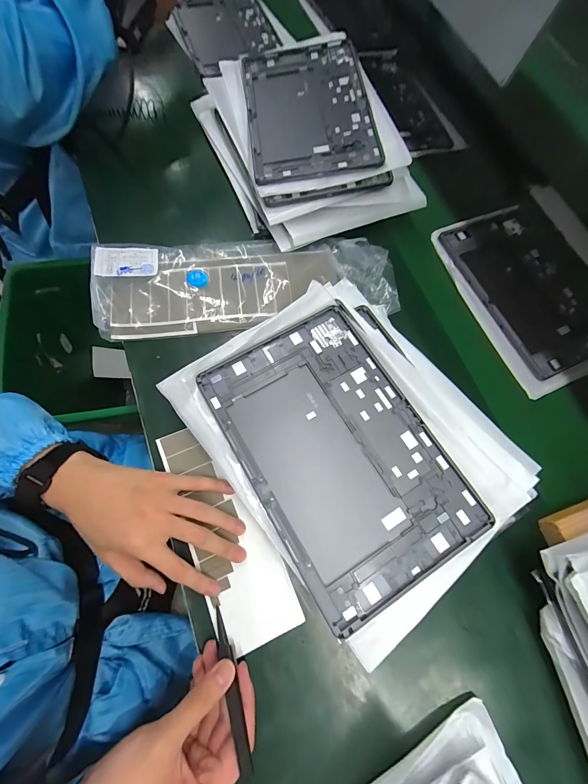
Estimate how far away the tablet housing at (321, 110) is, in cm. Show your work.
Edge pixels: (299, 44), (322, 177)
Actual span ≈ 18.7 cm
Span in the image = √((322 − 299)² + (177 − 44)²) = 135 px
Focal length ≈ 320 px
Depth = focal length × actual span ÷ span in the image = 320 × 18.7 ÷ 135 = 44.3 cm
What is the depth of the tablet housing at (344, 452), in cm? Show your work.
Edge pixels: (278, 332), (420, 581)
Actual span ≈ 26.7 cm
Span in the image = √((420 − 278)² + (581 − 332)²) = 287 px
Depth = focal length × actual span ÷ span in the image = 320 × 26.7 ÷ 287 = 29.8 cm
